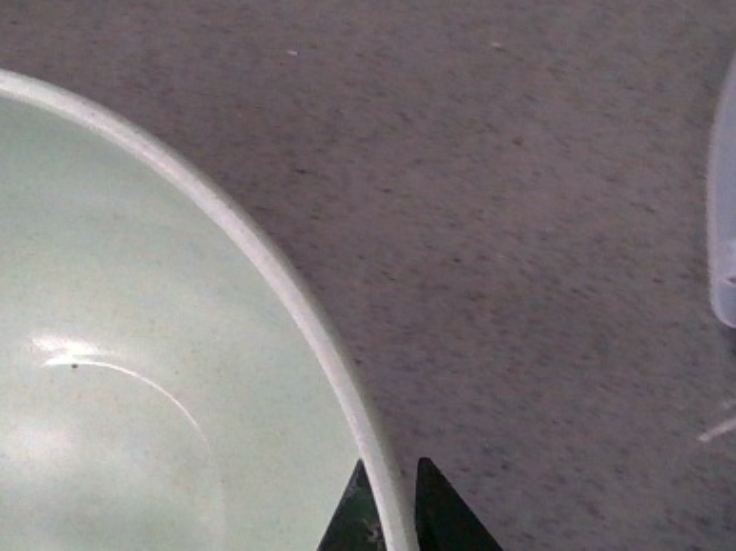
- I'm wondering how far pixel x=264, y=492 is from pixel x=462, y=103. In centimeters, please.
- Roughly 26.7 centimeters in a straight line.
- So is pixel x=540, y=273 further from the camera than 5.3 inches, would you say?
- Yes
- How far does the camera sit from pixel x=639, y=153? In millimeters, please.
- 344 millimeters, roughly.
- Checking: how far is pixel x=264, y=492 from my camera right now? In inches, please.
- I'd say 4.9 inches.
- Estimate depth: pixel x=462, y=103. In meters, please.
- The depth is 0.358 meters.
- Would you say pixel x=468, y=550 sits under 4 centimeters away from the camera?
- No
